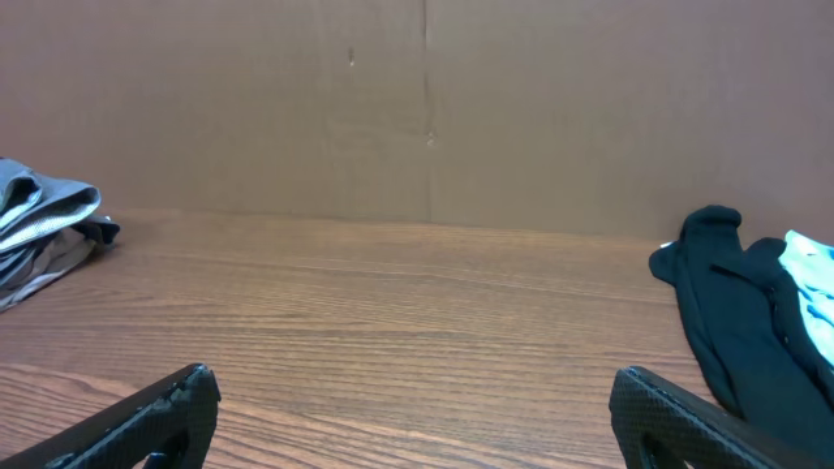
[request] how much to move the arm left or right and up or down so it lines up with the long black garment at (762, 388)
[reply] right: 0.257 meters, down: 0.162 meters
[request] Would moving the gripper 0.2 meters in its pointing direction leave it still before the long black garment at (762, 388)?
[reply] no
